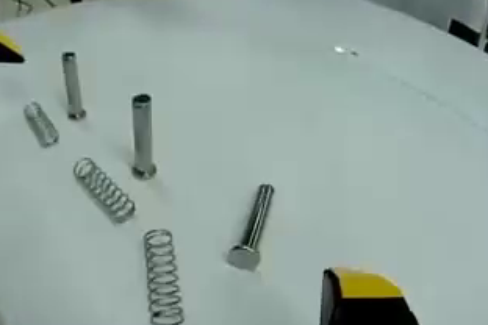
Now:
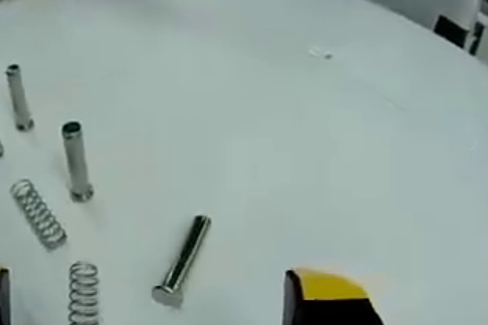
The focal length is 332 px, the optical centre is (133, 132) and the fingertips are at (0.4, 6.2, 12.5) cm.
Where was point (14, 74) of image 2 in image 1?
[70, 60]
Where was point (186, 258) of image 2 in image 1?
[257, 221]
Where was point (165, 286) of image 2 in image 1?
[243, 246]
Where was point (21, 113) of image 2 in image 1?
[74, 102]
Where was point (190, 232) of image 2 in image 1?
[256, 199]
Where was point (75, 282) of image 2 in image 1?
[151, 249]
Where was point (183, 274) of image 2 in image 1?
[257, 235]
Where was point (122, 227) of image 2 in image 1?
[189, 199]
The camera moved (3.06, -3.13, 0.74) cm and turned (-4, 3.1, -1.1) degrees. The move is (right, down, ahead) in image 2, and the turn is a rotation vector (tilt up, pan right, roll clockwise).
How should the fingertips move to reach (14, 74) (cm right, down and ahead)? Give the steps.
Same point in image 1: (70, 60)
Lens distortion: small
Corrected for the turn = (70, 60) rotated by (4, -3.1, 1.1) degrees = (52, 33)
Shift in y = 33 - 74 = -41 px
Pixels from centre = 33 - 132 = -99 px
Depth = (focal length × move down - pixels from centre × move ahead) / shift = (332 × (-3.13) - (-99) × 0.74) / (-41) = (-1039.16 - (-73.26)) / (-41) = -965.9 / (-41) = 23.6 cm
Right of the camera ≈ -8.9 cm
Down from the camera ≈ -4.4 cm
Offset = (right, down, depth) - fingertips = (-8.9, -4.4, 23.6) - (0.4, 6.2, 12.5) = (-9.3, -10.6, 11.1) cm
Would closing now pinch that exact spot? no
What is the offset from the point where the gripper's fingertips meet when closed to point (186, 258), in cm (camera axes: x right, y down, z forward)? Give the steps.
Same point in image 1: (257, 221)
Lens distortion: noticeable, but triangulation still works here
Corrected for the turn = (257, 221) rotated by (4, -3.1, 1.1) degrees = (234, 197)
Shift in y = 197 - 258 = -61 px
Pixels from centre = 197 - 132 = 65 px
Depth = (focal length × move down - pixels from centre × move ahead) / shift = (332 × (-3.13) - 65 × 0.74) / (-61) = (-1039.16 - 48.1) / (-61) = -1087.26 / (-61) = 17.8 cm
Right of the camera ≈ 3.1 cm
Down from the camera ≈ 7.2 cm
Offset = (right, down, depth) - fingertips = (3.1, 7.2, 17.8) - (0.4, 6.2, 12.5) = (2.7, 1.0, 5.3) cm
Would closing now pinch that exact spot? no
